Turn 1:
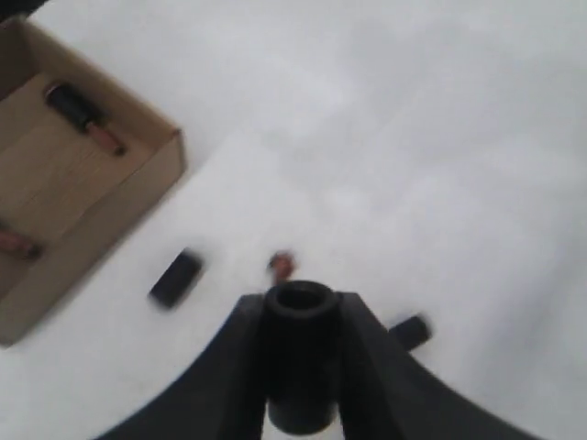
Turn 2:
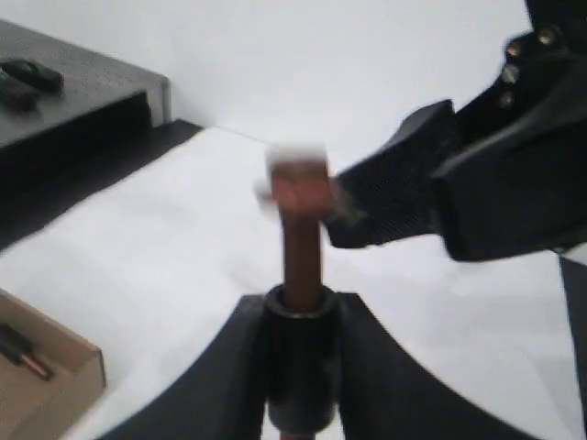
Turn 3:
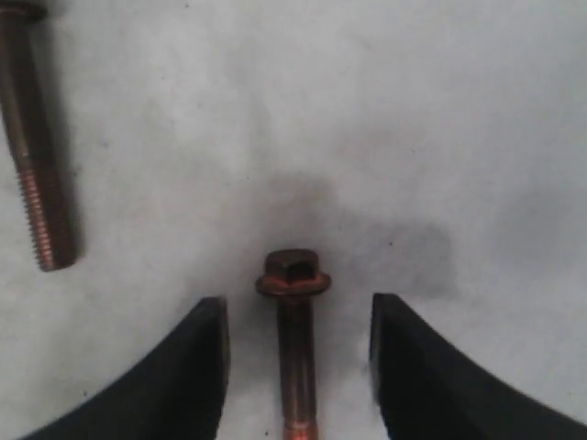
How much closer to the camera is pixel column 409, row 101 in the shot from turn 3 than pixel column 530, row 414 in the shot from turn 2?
271 millimeters.
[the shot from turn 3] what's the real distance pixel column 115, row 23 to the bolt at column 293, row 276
About 84 millimeters.
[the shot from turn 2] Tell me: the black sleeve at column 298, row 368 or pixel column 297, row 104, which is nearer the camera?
The black sleeve at column 298, row 368.
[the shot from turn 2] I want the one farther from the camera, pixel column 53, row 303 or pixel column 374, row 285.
Pixel column 374, row 285.
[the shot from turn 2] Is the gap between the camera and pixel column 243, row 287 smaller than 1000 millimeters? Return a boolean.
True
